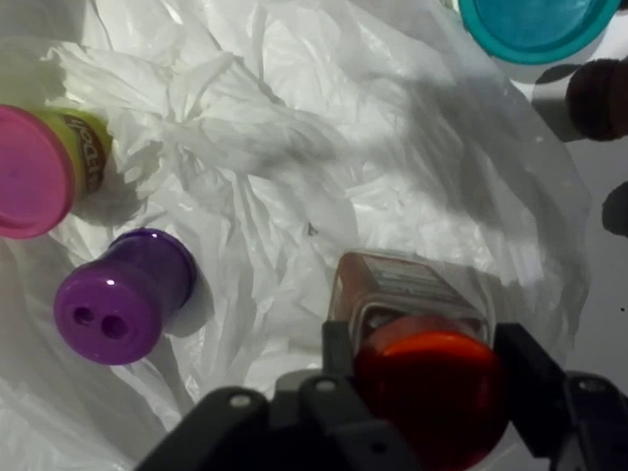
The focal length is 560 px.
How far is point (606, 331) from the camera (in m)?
0.278
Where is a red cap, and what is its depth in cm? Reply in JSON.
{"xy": [430, 375], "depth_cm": 14.3}
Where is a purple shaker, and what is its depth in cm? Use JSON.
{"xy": [122, 295], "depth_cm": 22.3}
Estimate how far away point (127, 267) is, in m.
0.229
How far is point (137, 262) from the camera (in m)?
0.239
